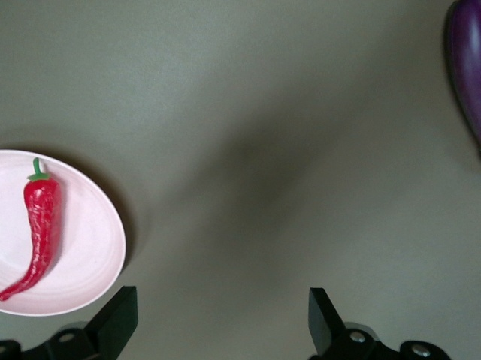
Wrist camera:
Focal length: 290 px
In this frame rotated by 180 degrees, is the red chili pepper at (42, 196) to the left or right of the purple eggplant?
right
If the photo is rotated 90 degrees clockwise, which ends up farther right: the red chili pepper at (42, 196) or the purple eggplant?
the purple eggplant
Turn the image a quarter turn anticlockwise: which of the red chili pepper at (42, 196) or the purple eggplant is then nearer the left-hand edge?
the purple eggplant
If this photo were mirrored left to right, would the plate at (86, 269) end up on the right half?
yes
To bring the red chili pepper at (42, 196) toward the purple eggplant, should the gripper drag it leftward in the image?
no
